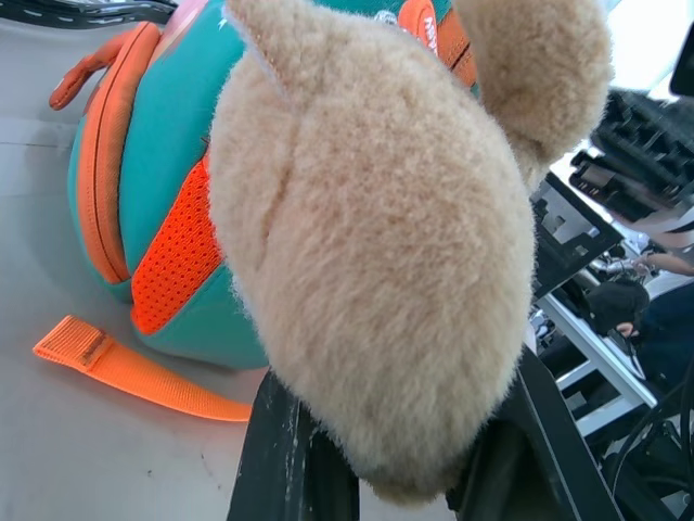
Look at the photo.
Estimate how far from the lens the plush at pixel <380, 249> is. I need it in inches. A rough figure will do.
approximately 2 inches
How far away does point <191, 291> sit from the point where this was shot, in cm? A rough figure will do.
approximately 16 centimeters
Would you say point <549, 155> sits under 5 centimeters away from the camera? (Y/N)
N
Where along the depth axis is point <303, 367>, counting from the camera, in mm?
approximately 57 millimeters
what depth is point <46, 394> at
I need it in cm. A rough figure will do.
approximately 14 centimeters
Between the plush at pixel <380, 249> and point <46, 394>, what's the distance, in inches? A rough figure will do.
approximately 6 inches
